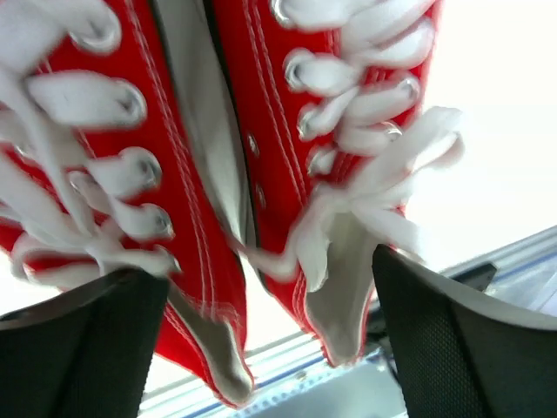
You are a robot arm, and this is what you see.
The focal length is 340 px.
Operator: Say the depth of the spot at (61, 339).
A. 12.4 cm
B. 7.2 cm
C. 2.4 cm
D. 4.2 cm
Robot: B
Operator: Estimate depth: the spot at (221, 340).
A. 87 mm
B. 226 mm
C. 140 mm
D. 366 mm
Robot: C
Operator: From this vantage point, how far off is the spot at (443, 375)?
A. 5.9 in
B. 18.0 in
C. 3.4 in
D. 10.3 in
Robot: C
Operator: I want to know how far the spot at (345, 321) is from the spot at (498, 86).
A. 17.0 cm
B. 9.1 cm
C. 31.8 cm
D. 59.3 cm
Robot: A
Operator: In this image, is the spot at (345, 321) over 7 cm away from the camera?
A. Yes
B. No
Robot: A
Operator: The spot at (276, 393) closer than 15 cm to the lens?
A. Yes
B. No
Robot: B
